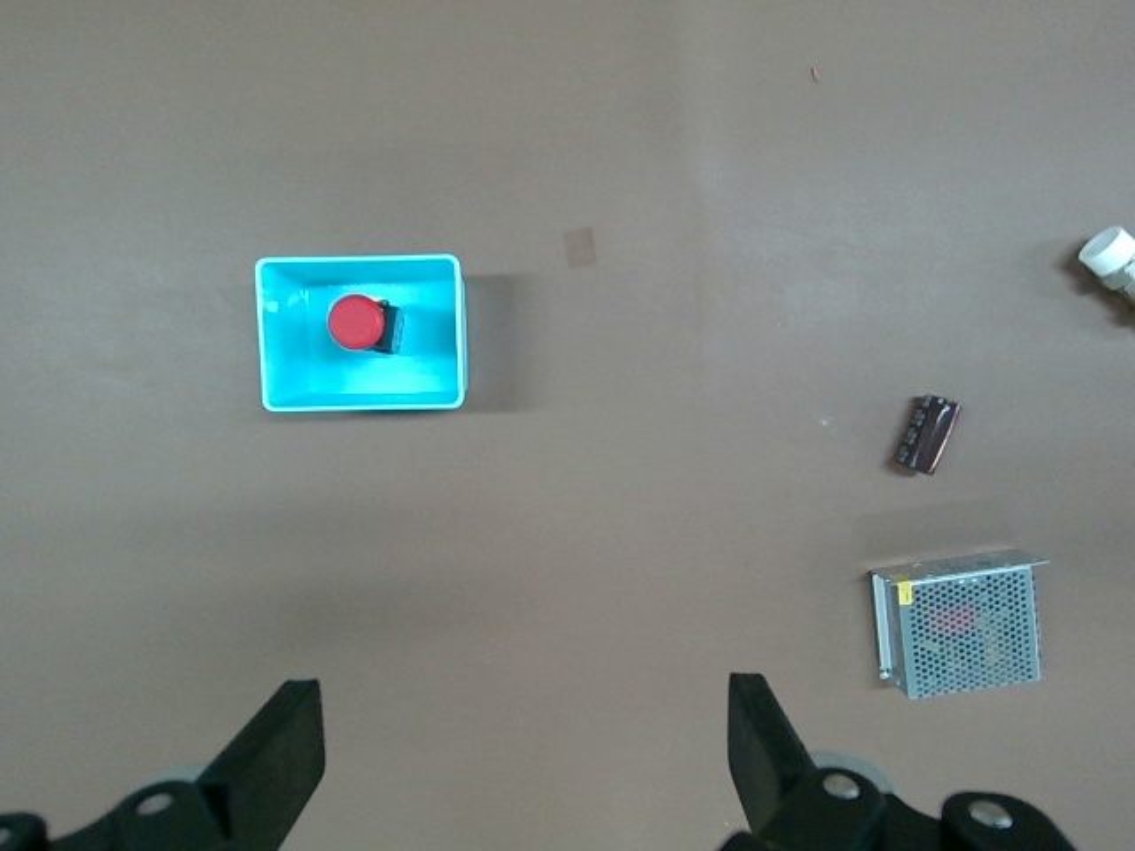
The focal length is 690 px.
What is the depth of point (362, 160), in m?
0.539
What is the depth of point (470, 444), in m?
0.561
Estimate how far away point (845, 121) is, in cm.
54.3
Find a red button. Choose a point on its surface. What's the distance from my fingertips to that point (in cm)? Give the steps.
Where the fingertips would meet: at (529, 692), depth ~ 16.4 cm
Red button: at (357, 323), depth ~ 47.1 cm
Forward = object depth - fingertip depth = 47.1 - 16.4 = 30.7 cm
Right of the fingertips ~ -13.8 cm
Down from the fingertips ~ -13.7 cm
Distance = sqrt(forward**2 + right**2 + down**2) = sqrt(30.7**2 + (-13.8)**2 + (-13.7)**2) = 36.3 cm
